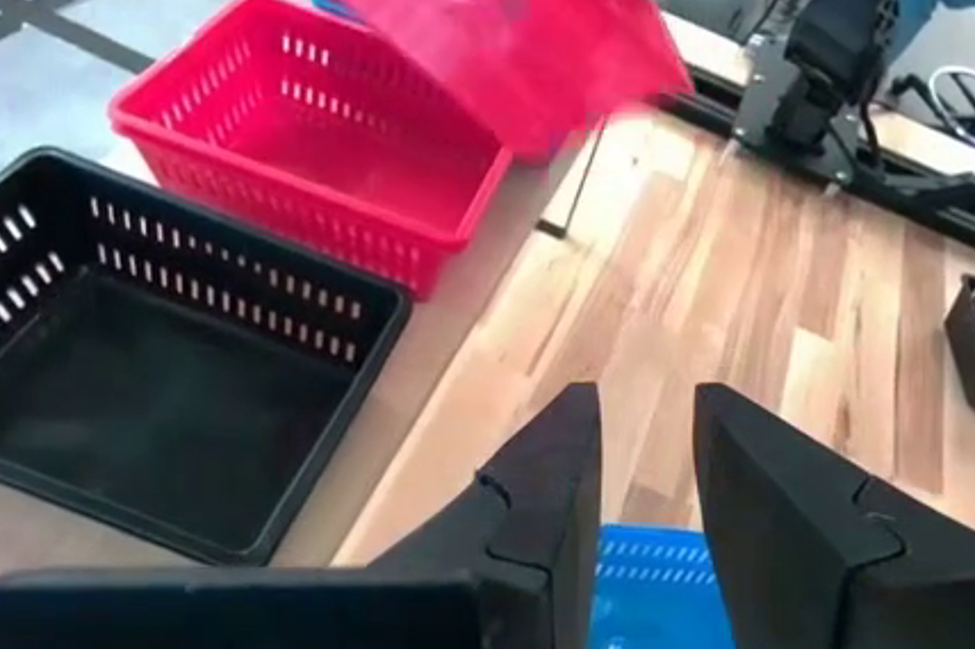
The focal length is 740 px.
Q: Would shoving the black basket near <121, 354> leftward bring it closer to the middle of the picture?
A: no
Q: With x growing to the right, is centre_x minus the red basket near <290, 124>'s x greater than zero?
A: yes
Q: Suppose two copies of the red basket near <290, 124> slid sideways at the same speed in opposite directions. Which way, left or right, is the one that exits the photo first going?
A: left
